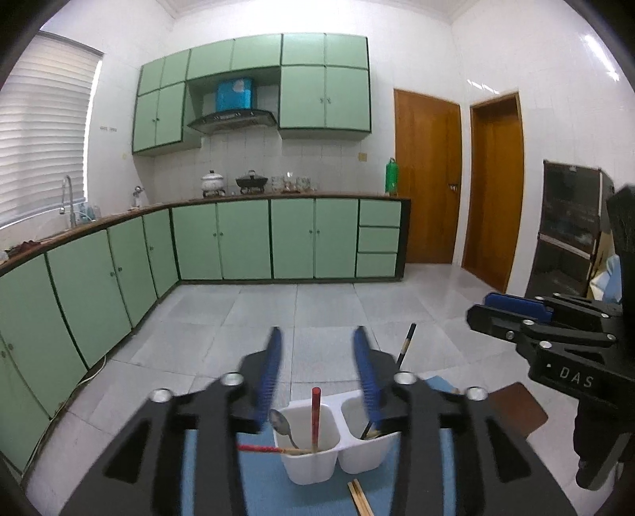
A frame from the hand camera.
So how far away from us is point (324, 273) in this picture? 2.14 m.
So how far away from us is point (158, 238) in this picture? 1.69 m.
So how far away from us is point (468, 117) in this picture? 2.01 m.
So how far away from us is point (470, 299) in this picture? 1.82 m.
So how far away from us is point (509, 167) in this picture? 1.72 m.
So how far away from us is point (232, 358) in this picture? 1.20 m.
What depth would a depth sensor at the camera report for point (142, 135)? 1.65 m.
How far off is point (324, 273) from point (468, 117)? 2.48 m.
